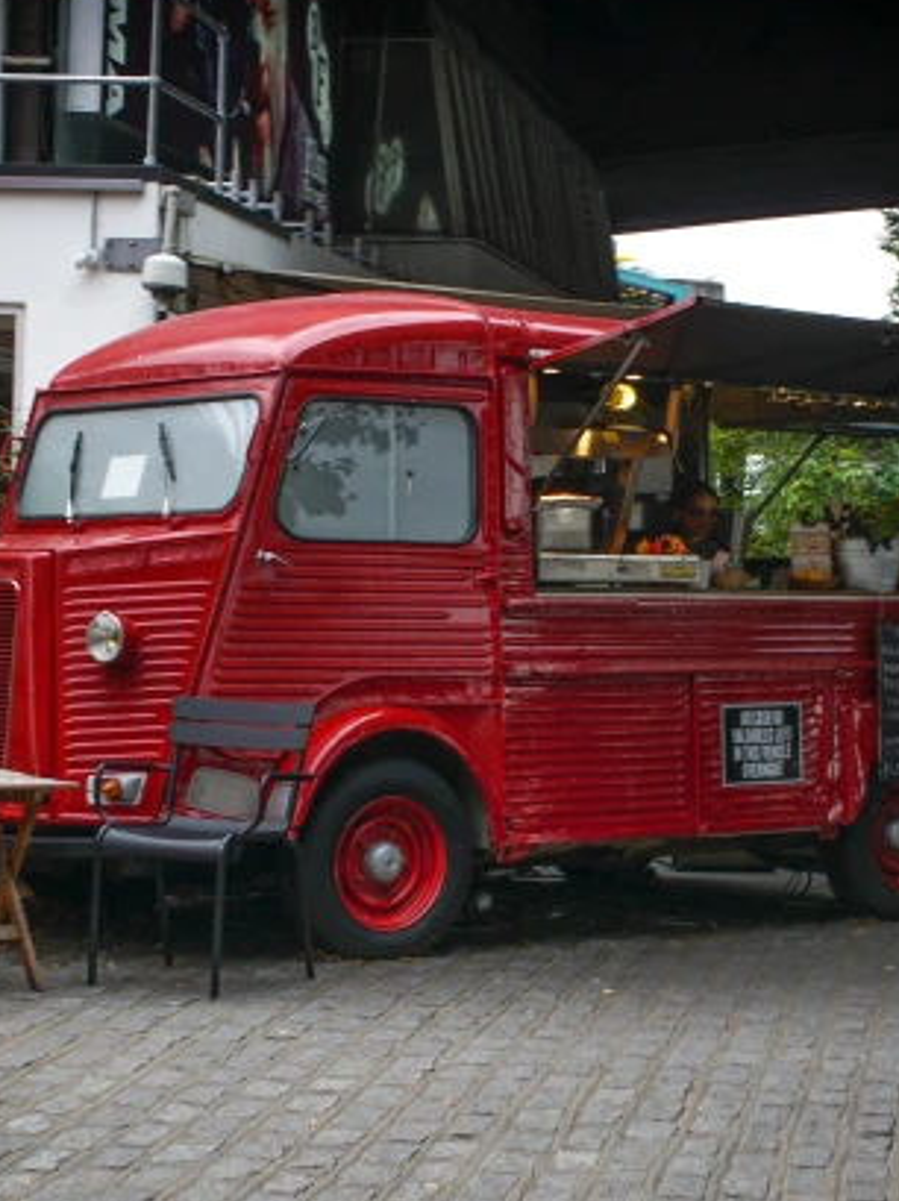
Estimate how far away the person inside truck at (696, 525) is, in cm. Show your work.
Opposite edges: (694, 480), (711, 560)
Real span ≈ 36.7 cm
Span in the image = sqrt((711 - 694)^2 + (560 - 480)^2) = 82 px
Focal length ≈ 2600 px
Depth = focal length * real span / span in the image = 2600 * 36.7 / 82 = 1163.7 cm
